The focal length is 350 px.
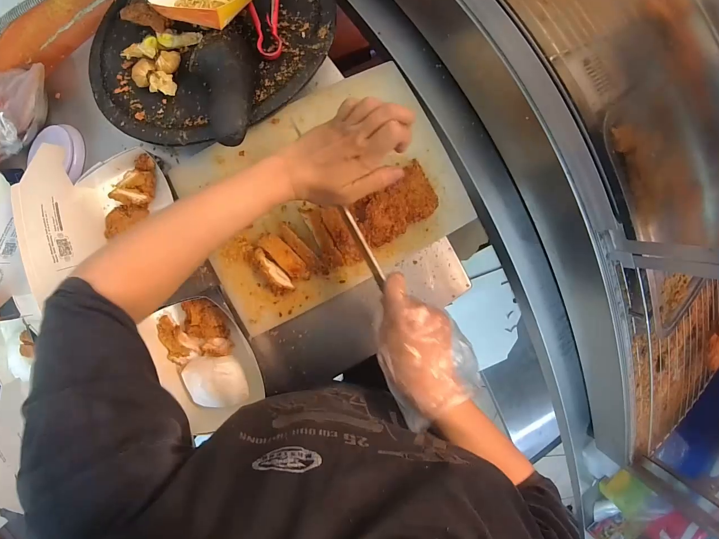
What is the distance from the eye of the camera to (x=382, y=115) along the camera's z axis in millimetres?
274

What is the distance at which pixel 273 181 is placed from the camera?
291mm

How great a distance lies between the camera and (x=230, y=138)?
328 millimetres

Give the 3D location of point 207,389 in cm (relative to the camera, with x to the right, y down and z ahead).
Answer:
(-19.6, 16.3, 40.3)

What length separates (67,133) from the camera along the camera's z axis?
344mm

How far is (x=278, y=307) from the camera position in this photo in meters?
0.43

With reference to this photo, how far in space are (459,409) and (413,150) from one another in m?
0.32

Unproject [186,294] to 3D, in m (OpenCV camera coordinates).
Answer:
(-0.232, 0.036, 0.424)

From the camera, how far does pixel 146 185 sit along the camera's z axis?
379mm

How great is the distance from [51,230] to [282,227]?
293 mm

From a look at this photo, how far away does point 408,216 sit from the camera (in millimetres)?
421

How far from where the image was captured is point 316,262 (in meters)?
0.42

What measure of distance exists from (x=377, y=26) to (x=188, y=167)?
0.35 metres

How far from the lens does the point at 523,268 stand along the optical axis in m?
0.49

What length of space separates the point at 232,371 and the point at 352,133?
32.2 cm

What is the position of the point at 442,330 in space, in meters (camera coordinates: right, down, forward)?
(0.082, 0.061, 0.330)

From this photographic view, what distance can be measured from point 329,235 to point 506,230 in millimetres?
266
